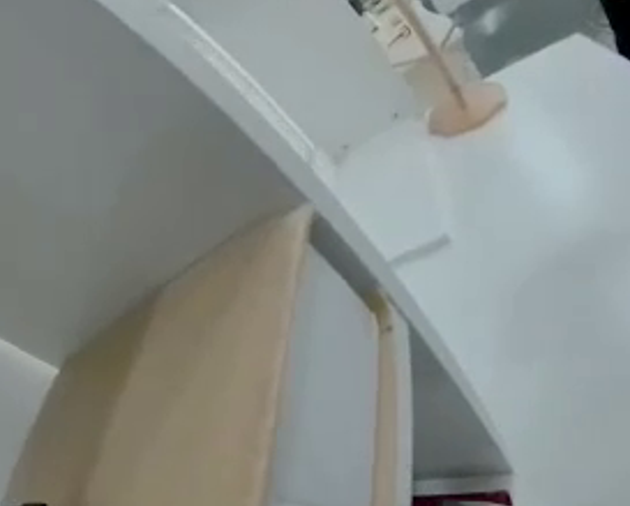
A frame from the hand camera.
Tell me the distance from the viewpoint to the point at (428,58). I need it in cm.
64.0cm
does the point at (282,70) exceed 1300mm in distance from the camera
no
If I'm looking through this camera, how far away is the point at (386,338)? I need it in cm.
10.5cm
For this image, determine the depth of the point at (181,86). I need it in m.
0.077m
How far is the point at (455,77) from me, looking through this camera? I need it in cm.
62.5cm
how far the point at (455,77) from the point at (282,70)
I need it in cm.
31.7cm
